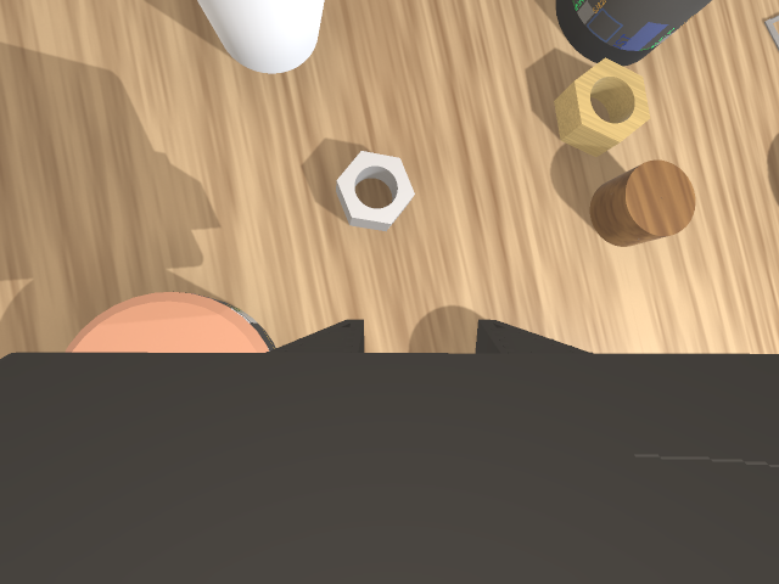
### how much sideways and how much vertical for the gripper to target the nut seen at (616, 100)
A: left 11.3 cm; up 6.6 cm B: right 11.3 cm; down 6.6 cm C: right 11.3 cm; up 6.6 cm D: left 11.3 cm; down 6.6 cm
C

### am I lined up on the nut seen at (380, 172) to within 5 cm
A: Yes B: No
A

### In this image, how far are the gripper's fingertips from the cylinder seen at (643, 205)?
A: 15.2 cm B: 29.4 cm C: 7.8 cm D: 4.0 cm
A

### In the eye-in-hand camera, how far vertically is the spot at (452, 27) from the gripper's approach line?
A: down 10.2 cm B: up 10.2 cm
B

### Quick sanity check: is the spot at (140, 4) closer than 50 cm to the end effector tips?
A: No B: Yes
B

